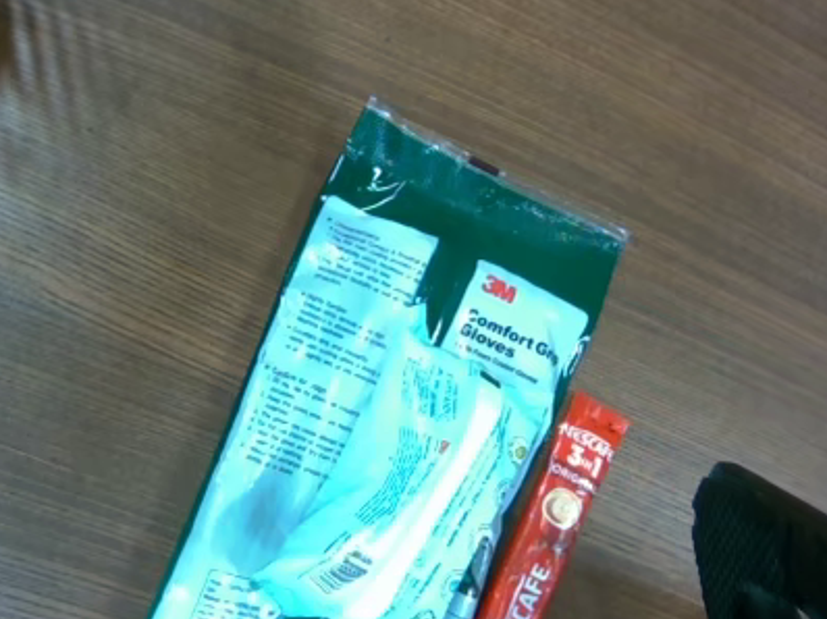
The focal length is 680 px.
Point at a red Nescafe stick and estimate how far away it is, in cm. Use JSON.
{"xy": [589, 435], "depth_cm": 30.2}
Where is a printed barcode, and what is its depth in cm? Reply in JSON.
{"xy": [345, 572], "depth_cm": 24.0}
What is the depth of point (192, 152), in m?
0.29
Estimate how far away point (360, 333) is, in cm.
28.1
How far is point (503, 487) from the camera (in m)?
0.26
